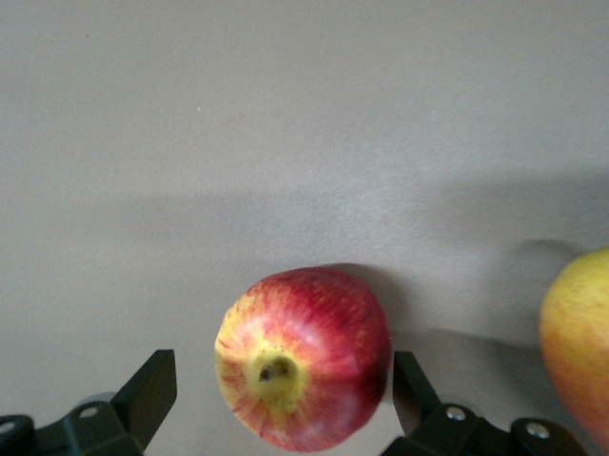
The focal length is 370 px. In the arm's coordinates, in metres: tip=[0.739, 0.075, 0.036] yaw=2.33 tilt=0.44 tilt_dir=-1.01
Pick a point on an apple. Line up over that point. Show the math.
Apple: pixel (303, 358)
Going straight down, the gripper lands at: (284, 371)
Offset right in the picture ≈ 0.023 m
Offset up in the picture ≈ 0.017 m
Picture right, in the arm's axes = (cos(yaw), sin(yaw)) = (cos(2.33), sin(2.33)) = (-0.688, 0.725)
Picture up, in the arm's axes = (-sin(yaw), cos(yaw)) = (-0.725, -0.688)
Move = offset right · picture right + offset up · picture up = 0.023 · (-0.688, 0.725) + 0.017 · (-0.725, -0.688) = (-0.028, 0.005) m
New position = tip + move = (0.739, 0.075) + (-0.028, 0.005) = (0.711, 0.080) m
Distance to move = √((-0.028)² + 0.005²) = 0.028 m
Lined up before moving (within 0.02 m)? 0.028 ≥ 0.02, so no
